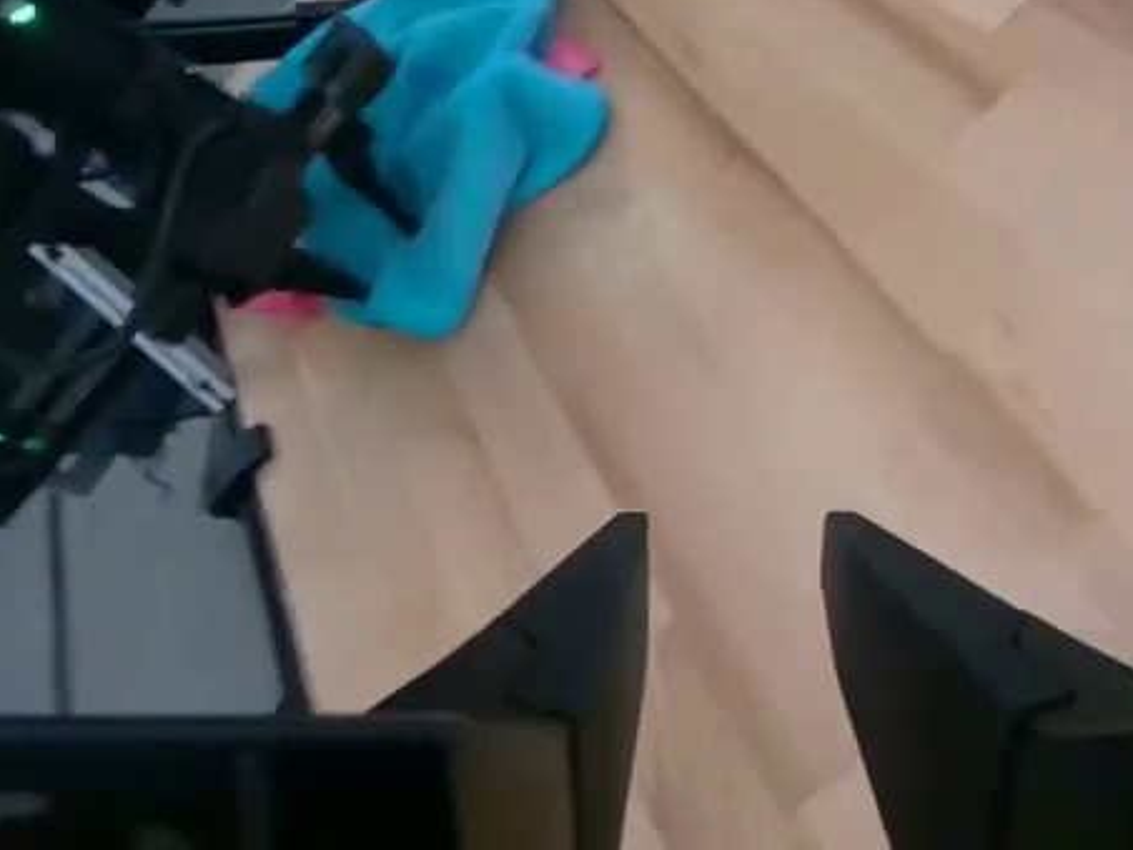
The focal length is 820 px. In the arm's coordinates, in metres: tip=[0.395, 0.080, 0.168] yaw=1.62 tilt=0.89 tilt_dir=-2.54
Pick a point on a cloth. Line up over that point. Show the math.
Cloth: at (490, 124)
Going straight down, the gripper lands at: (1020, 635)
Gap right in the picture ≈ -0.198 m
Gap up in the picture ≈ 0.245 m
Picture right, in the arm's axes = (cos(yaw), sin(yaw)) = (cos(1.62), sin(1.62)) = (-0.049, 0.999)
Picture up, in the arm's axes = (-sin(yaw), cos(yaw)) = (-0.999, -0.049)
Move = gap right × picture right + gap up × picture up = -0.198 × (-0.049, 0.999) + 0.245 × (-0.999, -0.049) = (-0.235, -0.210) m
Goal = tip + move = (0.395, 0.080) + (-0.235, -0.210) = (0.160, -0.130) m
Distance to move = √((-0.235)² + (-0.210)²) = 0.315 m
Lined up to begin with (within 0.02 m)? 0.315 ≥ 0.02, so no
